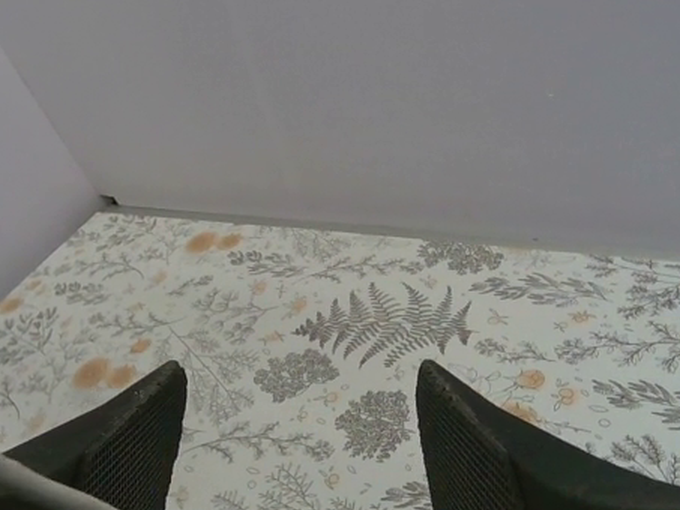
Camera-wise, point column 239, row 203 or point column 361, row 14, which is closer? Return JSON.
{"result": "point column 361, row 14"}
Q: distance between point column 239, row 203 and point column 170, row 395? Give it in cm. Return JSON.
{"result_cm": 62.5}
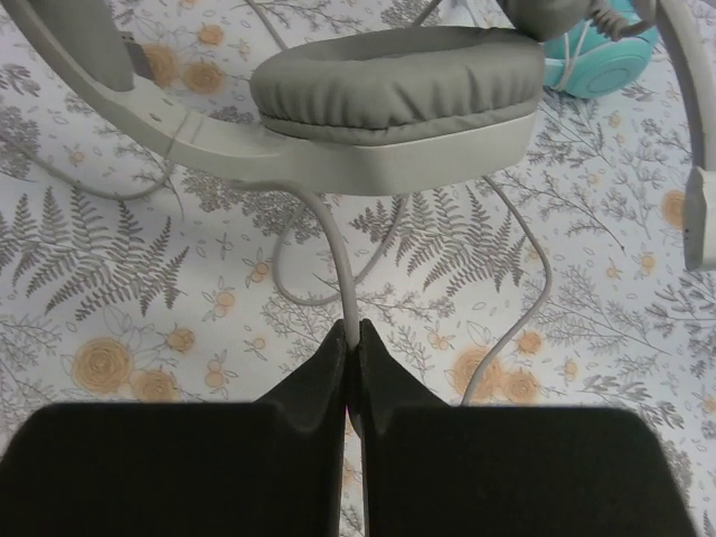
Camera-wise, point column 294, row 124 or point column 682, row 113, which is closer? Return JSON.
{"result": "point column 294, row 124"}
Q: distance between the padded ear cup at column 392, row 83 and the white-grey headphones at column 370, row 156? Give it in cm. Return JSON.
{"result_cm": 2.4}
